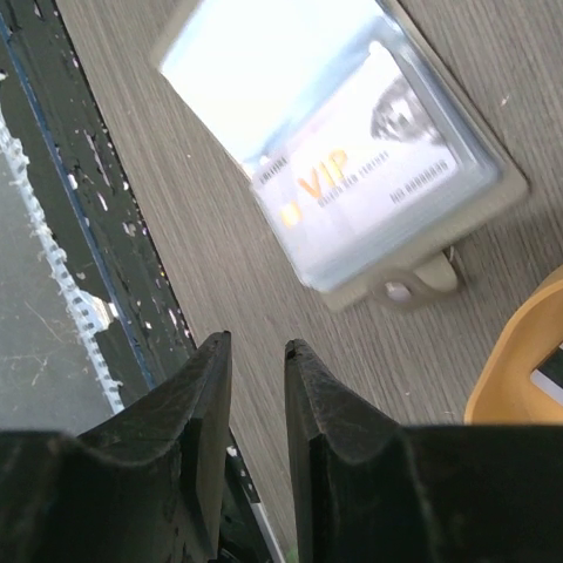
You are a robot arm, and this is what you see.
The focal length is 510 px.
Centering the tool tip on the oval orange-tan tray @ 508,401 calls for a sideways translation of ten centimetres right.
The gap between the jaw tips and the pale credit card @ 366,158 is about ten centimetres.
